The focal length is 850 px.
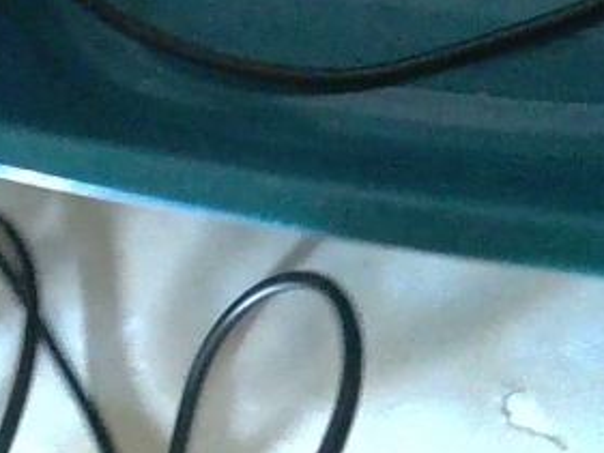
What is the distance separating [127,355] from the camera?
6.59 inches

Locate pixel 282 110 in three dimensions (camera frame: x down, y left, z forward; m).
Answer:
(-0.021, 0.004, 0.155)

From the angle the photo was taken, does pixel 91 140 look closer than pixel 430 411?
Yes

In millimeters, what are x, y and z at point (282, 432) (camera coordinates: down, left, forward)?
(39, 4, 159)

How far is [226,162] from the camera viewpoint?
0.091m

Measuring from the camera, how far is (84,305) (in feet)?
0.557

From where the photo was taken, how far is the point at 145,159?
3.61 inches

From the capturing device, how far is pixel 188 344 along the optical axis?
16.4cm

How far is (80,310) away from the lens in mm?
170

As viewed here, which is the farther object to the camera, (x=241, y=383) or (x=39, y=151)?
(x=241, y=383)

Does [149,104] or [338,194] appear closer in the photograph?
[338,194]

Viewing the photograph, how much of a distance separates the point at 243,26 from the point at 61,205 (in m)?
0.053

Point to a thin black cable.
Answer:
(351, 370)

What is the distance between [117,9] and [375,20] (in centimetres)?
5.0

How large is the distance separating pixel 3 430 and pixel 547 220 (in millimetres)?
122

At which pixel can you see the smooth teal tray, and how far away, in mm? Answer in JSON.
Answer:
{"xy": [441, 211], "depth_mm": 84}

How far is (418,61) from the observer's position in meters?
0.148

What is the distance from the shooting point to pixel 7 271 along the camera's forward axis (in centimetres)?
17.1

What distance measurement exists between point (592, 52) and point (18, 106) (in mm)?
91
